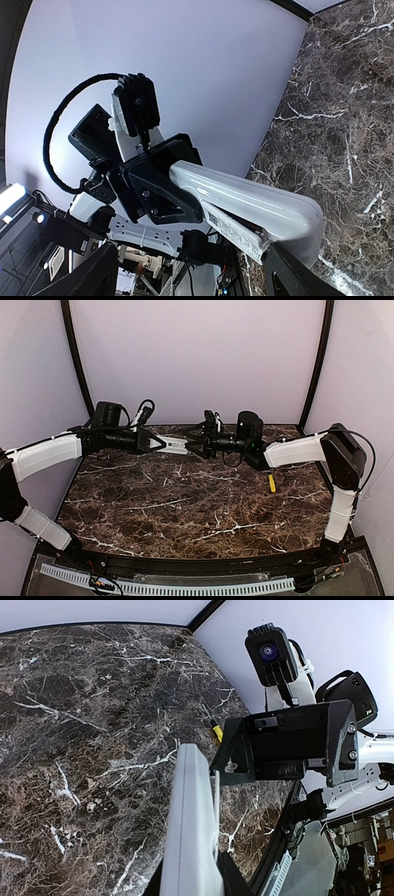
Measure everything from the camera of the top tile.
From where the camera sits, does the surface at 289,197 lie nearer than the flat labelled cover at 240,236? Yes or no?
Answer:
Yes
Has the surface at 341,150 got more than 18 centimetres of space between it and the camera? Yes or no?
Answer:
Yes
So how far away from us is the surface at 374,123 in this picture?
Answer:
About 23.2 centimetres
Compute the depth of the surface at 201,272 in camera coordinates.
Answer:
About 66.8 centimetres
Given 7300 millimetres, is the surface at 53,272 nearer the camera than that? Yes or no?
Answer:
Yes
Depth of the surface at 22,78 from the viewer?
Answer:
About 57.2 centimetres
